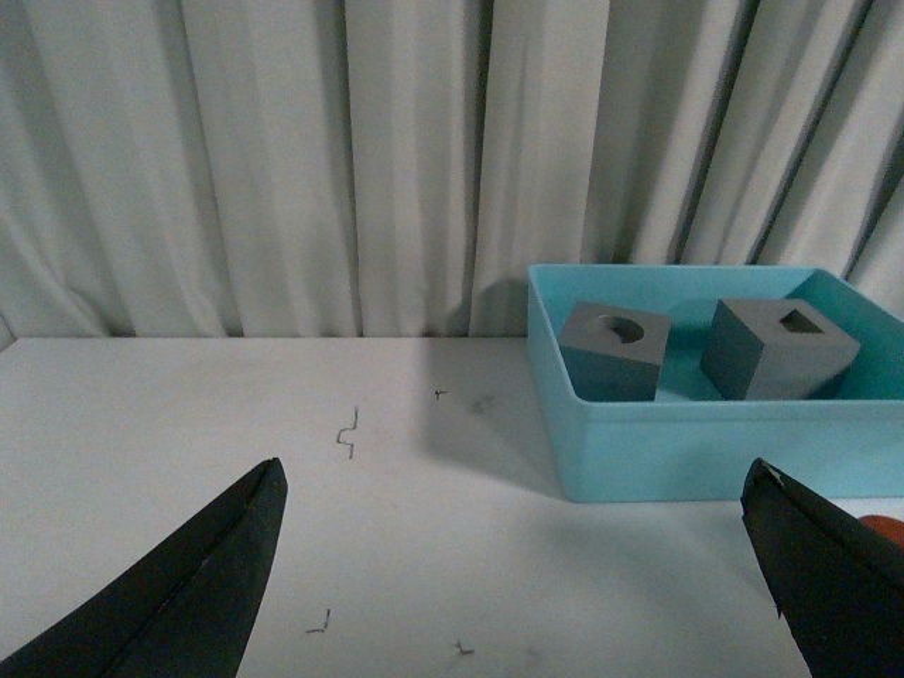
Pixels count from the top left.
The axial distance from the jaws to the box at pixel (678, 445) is 23 cm.
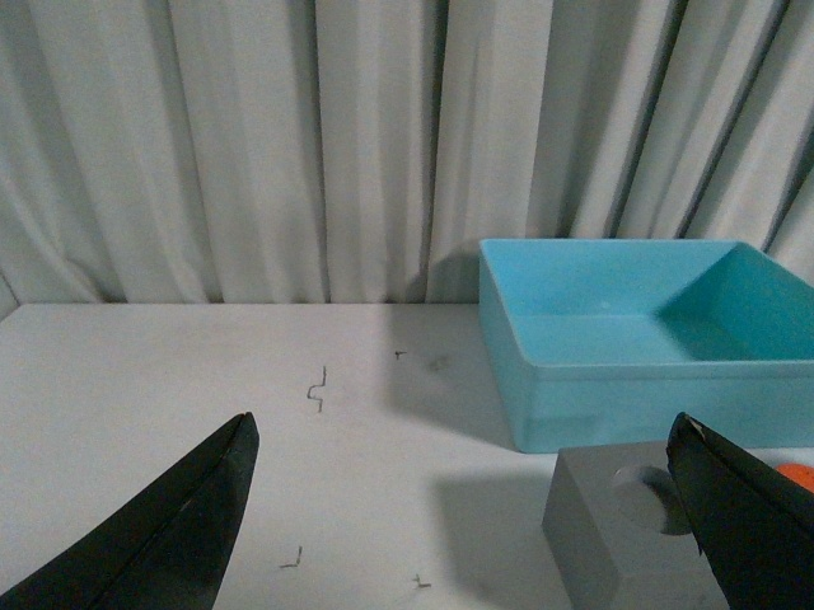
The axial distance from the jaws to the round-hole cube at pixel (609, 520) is 11 cm.
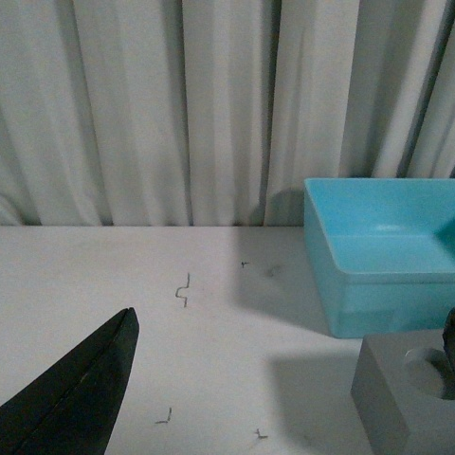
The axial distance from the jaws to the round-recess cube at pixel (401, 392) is 10 cm.
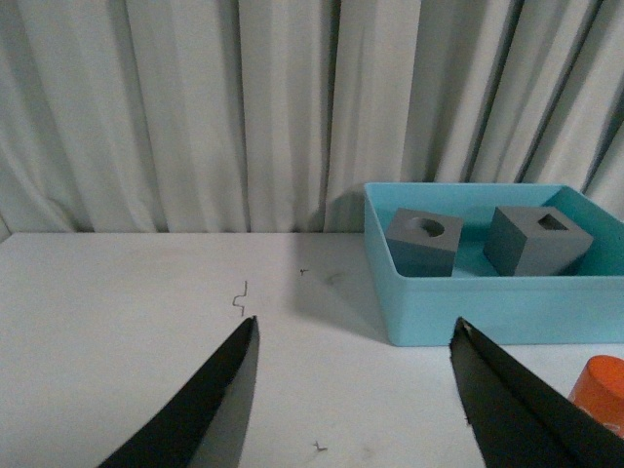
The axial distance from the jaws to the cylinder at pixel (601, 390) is 12 cm.
